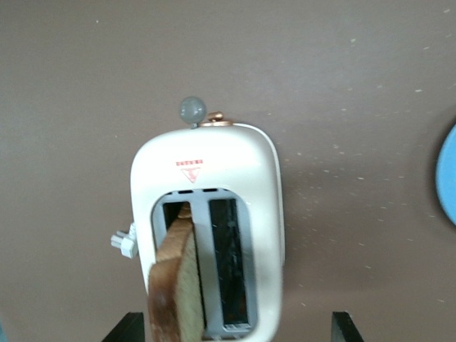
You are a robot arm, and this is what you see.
Left or right in the image: which way should the tan bread slice be moved to line up with the gripper?
right
Picture the gripper moving 3cm forward the way it points: would its fingertips end up past the tan bread slice?
nope
